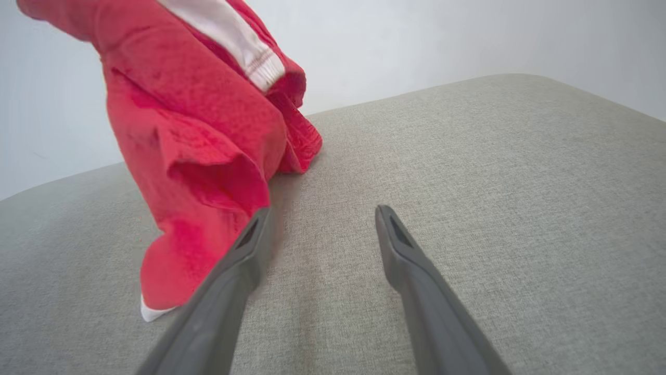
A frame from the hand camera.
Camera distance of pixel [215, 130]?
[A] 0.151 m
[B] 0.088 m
[A] 0.151 m
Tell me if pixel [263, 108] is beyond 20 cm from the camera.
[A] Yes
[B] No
[B] No
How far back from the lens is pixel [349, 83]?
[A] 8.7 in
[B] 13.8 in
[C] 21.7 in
[C] 21.7 in
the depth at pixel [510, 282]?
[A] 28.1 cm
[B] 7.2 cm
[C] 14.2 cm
[C] 14.2 cm
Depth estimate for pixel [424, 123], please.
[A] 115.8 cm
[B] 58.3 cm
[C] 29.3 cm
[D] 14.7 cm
[C] 29.3 cm
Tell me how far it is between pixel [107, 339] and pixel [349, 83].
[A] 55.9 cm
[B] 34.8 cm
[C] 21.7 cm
[A] 55.9 cm
